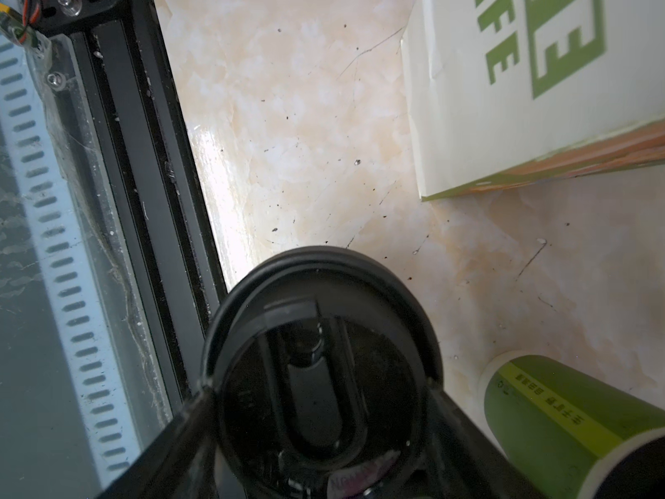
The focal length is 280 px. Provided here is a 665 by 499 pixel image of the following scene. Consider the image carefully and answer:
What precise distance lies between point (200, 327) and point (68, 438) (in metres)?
0.134

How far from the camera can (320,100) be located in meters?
0.201

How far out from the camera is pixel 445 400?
8.2 centimetres

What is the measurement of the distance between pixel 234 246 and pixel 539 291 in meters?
0.229

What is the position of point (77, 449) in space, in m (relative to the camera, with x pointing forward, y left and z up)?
(0.215, 0.200, -0.146)

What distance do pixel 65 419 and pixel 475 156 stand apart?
32.9 cm

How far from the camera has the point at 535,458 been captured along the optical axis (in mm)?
151

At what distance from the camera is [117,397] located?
0.694 feet

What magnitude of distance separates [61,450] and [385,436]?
0.278 meters

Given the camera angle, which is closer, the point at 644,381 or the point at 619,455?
the point at 619,455

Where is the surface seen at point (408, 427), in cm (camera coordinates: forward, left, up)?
(8.7, -2.3, -5.0)

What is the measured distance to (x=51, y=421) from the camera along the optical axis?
21.2 centimetres

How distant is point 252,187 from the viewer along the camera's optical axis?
0.205 metres

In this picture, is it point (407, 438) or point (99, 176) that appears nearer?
point (407, 438)

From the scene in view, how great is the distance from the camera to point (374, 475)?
3.49 inches

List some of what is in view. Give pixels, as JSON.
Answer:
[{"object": "lidded cup", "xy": [310, 297]}]

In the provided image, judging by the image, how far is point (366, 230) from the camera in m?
0.209

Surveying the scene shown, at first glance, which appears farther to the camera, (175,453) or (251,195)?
(251,195)
